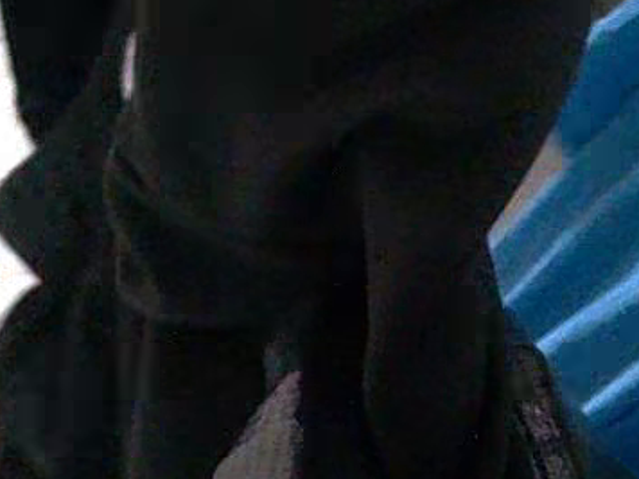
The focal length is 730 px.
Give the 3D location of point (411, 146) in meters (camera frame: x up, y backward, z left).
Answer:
(0.008, -0.062, -0.008)

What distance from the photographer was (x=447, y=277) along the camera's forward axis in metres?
0.06

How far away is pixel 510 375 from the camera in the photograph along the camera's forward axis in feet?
0.22

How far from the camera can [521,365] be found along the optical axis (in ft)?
0.22

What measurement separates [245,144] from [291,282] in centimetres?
2.1

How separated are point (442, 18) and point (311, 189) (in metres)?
0.02

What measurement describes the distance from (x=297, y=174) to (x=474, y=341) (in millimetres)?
22

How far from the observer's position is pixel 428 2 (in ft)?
0.20

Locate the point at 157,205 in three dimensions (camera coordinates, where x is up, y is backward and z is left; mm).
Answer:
(4, -87, 19)

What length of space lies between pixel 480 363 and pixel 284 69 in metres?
0.03

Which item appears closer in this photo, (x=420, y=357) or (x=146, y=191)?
(x=420, y=357)

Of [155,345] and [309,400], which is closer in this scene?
[309,400]

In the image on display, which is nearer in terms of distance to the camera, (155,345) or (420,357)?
(420,357)

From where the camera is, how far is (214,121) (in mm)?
70

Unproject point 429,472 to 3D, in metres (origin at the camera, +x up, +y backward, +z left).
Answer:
(-0.021, -0.063, -0.010)

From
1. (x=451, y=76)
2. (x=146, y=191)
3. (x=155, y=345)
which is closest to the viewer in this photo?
(x=451, y=76)

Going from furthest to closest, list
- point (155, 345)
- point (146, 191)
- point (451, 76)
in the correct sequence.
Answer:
point (155, 345) → point (146, 191) → point (451, 76)

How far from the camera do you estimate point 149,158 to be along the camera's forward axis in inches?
3.15

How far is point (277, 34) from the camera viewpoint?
6.3 cm

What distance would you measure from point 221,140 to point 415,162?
2.0 centimetres

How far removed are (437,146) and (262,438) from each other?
0.03m

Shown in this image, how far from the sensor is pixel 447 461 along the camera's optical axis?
0.208 feet

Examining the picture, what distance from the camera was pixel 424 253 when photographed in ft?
0.20
